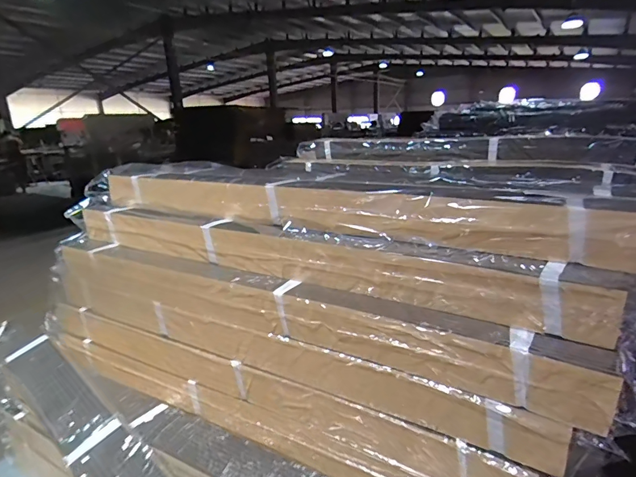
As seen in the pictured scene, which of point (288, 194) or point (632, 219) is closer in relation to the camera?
point (632, 219)

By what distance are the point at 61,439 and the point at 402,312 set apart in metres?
0.583

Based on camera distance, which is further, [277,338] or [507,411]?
[277,338]

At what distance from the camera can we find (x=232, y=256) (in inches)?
26.96

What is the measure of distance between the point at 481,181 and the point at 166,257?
775 millimetres

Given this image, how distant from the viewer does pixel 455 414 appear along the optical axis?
1.511 feet

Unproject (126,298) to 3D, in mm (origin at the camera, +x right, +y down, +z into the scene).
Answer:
(-363, 114, 789)

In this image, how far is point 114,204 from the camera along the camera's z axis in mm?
927

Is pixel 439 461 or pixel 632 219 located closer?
pixel 632 219

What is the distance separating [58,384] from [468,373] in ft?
2.360

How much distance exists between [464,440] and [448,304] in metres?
0.159

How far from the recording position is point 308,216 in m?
0.651

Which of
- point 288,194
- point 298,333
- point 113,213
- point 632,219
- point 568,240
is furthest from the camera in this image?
point 113,213

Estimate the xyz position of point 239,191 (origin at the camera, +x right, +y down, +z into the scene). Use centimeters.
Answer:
(-13.5, -8.1, 70.2)

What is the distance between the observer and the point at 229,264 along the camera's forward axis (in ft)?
2.268

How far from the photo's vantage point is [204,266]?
2.368 ft

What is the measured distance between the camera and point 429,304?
50.5 cm

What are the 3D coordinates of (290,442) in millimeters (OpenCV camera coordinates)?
(-43, 320, 629)

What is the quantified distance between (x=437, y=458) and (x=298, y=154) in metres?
1.088

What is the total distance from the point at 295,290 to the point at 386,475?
288mm

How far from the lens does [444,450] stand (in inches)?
18.61

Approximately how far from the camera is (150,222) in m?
0.788

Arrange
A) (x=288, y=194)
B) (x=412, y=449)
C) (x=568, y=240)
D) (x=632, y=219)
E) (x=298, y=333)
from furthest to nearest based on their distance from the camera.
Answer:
(x=288, y=194) > (x=298, y=333) > (x=412, y=449) > (x=568, y=240) > (x=632, y=219)
